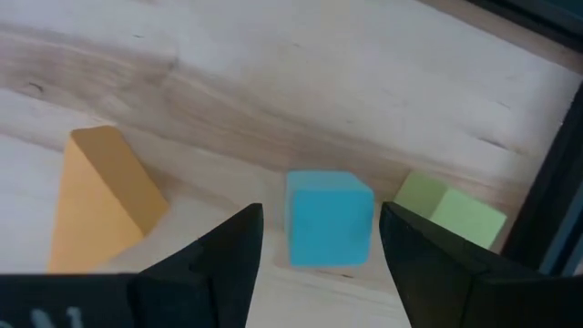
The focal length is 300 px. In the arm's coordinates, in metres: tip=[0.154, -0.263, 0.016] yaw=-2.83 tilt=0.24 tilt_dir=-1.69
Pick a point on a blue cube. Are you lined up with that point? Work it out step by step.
Blue cube: at (328, 217)
Spot straight below the gripper: (324, 216)
Error right in the picture ~ -0.001 m
Error up in the picture ~ 0.003 m
Picture right, in the arm's axes = (cos(yaw), sin(yaw)) = (cos(-2.83), sin(-2.83)) = (-0.952, -0.307)
Picture up, in the arm's axes = (-sin(yaw), cos(yaw)) = (0.307, -0.952)
Move = error right * picture right + error up * picture up = -0.001 * (-0.952, -0.307) + 0.003 * (0.307, -0.952) = (0.002, -0.003) m
New position = tip + move = (0.154, -0.263) + (0.002, -0.003) = (0.156, -0.266) m
Distance to move = sqrt(0.002**2 + (-0.003)**2) = 0.004 m
Lined up (within 0.02 m)? 0.004 < 0.02, so yes
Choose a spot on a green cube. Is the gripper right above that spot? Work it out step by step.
Green cube: at (451, 209)
Spot straight below the gripper: (324, 216)
Error right in the picture ~ 0.048 m
Error up in the picture ~ 0.002 m
Picture right, in the arm's axes = (cos(yaw), sin(yaw)) = (cos(-2.83), sin(-2.83)) = (-0.952, -0.307)
Picture up, in the arm's axes = (-sin(yaw), cos(yaw)) = (0.307, -0.952)
Move = error right * picture right + error up * picture up = 0.048 * (-0.952, -0.307) + 0.002 * (0.307, -0.952) = (-0.045, -0.017) m
New position = tip + move = (0.154, -0.263) + (-0.045, -0.017) = (0.109, -0.280) m
Distance to move = sqrt((-0.045)**2 + (-0.017)**2) = 0.048 m
Lined up (within 0.02 m)? 0.048 >= 0.02, so no
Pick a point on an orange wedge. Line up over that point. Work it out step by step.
Orange wedge: at (103, 192)
Spot straight below the gripper: (324, 216)
Error right in the picture ~ -0.075 m
Error up in the picture ~ 0.012 m
Picture right, in the arm's axes = (cos(yaw), sin(yaw)) = (cos(-2.83), sin(-2.83)) = (-0.952, -0.307)
Picture up, in the arm's axes = (-sin(yaw), cos(yaw)) = (0.307, -0.952)
Move = error right * picture right + error up * picture up = -0.075 * (-0.952, -0.307) + 0.012 * (0.307, -0.952) = (0.075, 0.012) m
New position = tip + move = (0.154, -0.263) + (0.075, 0.012) = (0.229, -0.251) m
Distance to move = sqrt(0.075**2 + 0.012**2) = 0.076 m
Lined up already (within 0.02 m)? 0.076 >= 0.02, so no
